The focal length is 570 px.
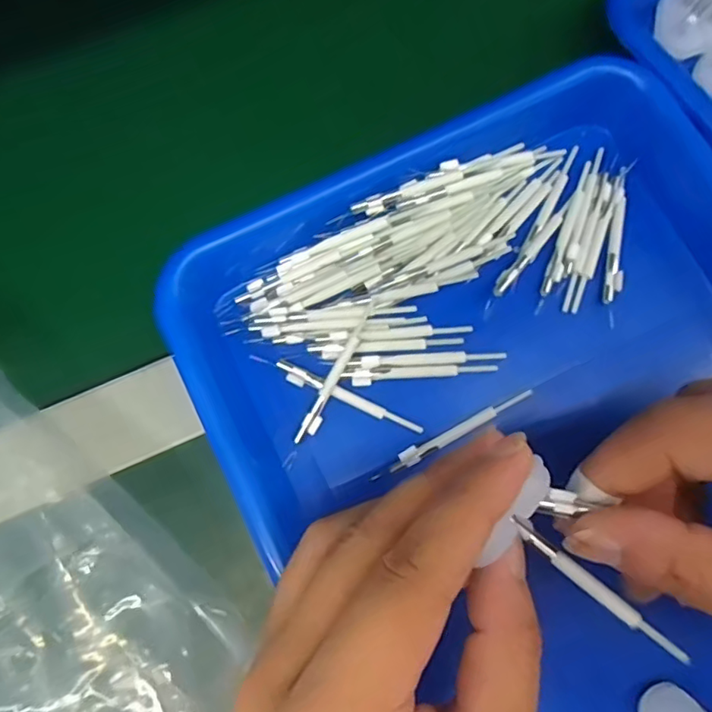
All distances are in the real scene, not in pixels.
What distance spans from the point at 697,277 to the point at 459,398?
126mm

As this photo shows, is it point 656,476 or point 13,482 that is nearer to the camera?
point 656,476

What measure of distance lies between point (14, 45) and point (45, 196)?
6.76 inches

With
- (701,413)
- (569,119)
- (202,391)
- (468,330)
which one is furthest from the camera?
(569,119)

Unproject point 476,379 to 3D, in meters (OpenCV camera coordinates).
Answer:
(0.054, 0.011, 0.254)

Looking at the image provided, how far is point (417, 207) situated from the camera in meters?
0.26

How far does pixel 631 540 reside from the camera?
16.0 centimetres

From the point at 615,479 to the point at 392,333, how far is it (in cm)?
11.5

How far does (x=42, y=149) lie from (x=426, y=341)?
659 millimetres

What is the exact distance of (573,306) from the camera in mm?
262

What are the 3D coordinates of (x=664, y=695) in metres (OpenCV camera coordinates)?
(0.120, 0.132, 0.221)

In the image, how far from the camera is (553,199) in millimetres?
270

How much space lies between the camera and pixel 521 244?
265 mm

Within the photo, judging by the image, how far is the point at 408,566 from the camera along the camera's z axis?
14.2 centimetres

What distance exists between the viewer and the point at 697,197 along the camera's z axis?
0.26 metres

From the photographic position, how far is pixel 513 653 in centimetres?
15.4

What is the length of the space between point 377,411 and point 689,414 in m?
0.13

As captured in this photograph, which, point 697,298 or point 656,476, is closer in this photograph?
point 656,476

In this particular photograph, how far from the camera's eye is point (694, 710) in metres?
0.22

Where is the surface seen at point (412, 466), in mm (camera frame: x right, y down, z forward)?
(24, 48, 245)

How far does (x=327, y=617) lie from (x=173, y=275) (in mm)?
154

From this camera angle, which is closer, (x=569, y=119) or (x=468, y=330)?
(x=468, y=330)

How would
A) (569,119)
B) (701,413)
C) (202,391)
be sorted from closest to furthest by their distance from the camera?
(701,413) < (202,391) < (569,119)
